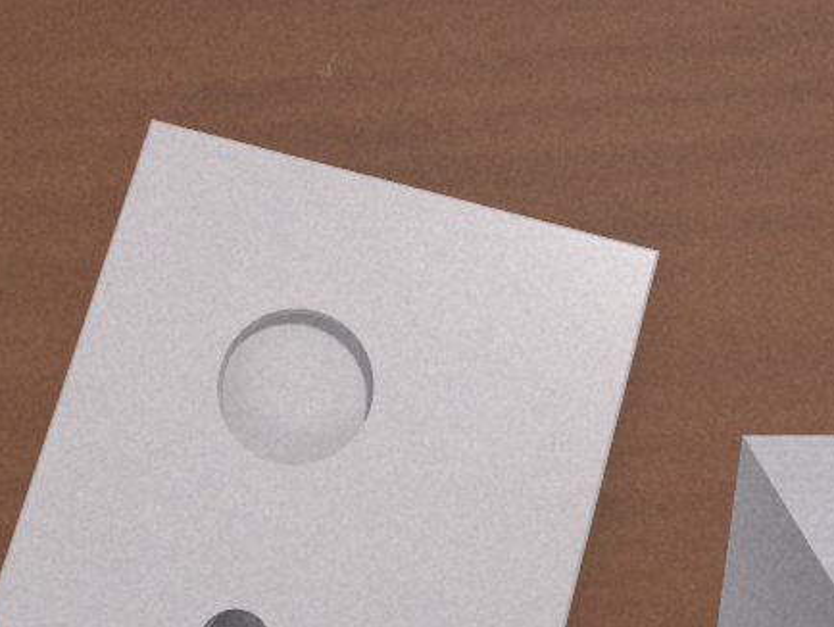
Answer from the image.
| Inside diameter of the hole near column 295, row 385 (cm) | 2.3 cm |
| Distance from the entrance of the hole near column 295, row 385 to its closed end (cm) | 0.4 cm |
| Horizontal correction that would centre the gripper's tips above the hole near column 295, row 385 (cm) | 2.2 cm |
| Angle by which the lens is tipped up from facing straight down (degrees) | 10 deg |
